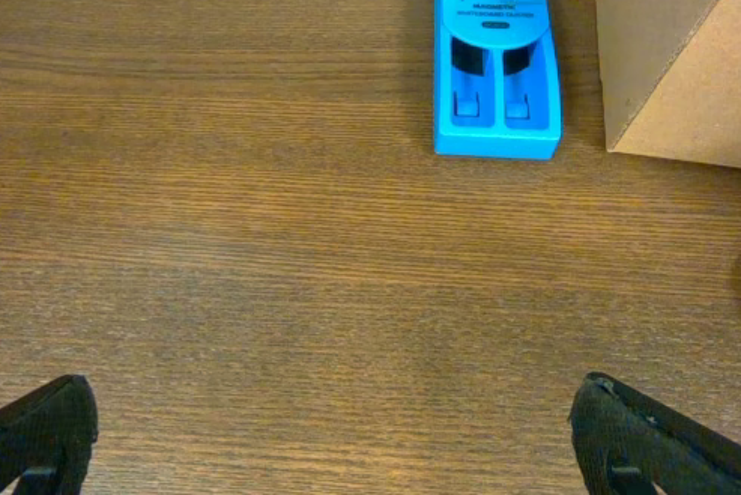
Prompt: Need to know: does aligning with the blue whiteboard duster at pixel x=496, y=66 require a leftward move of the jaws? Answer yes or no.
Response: no

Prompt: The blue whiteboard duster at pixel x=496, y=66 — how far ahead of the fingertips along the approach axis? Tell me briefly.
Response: About 0.16 meters, forward only.

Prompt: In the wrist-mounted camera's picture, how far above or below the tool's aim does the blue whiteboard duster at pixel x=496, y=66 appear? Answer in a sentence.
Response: Jog 0.04 meters up.

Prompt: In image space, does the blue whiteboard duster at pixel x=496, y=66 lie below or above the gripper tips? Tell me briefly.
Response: The blue whiteboard duster at pixel x=496, y=66 appears above the gripper tips in the picture.

